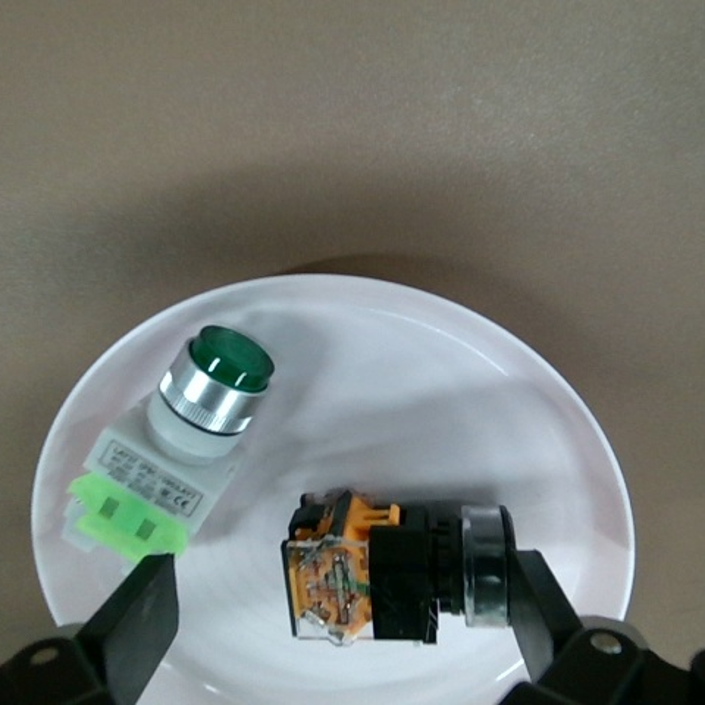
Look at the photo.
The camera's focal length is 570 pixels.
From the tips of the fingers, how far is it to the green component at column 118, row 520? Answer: Approximately 6.5 cm.
